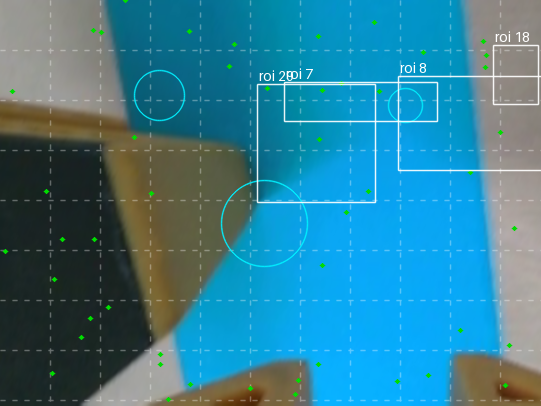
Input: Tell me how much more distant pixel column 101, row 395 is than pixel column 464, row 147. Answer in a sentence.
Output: It's 190 mm deeper.
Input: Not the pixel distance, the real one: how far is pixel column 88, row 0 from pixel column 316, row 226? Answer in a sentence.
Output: The distance is about 111 mm.
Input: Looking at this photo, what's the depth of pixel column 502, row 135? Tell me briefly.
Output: About 111 mm.
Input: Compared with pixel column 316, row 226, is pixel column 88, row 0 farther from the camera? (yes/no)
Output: yes
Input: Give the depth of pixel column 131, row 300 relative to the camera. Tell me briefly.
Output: Roughly 131 mm from the viewpoint.
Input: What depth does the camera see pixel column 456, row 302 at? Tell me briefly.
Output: Looks like 131 mm.
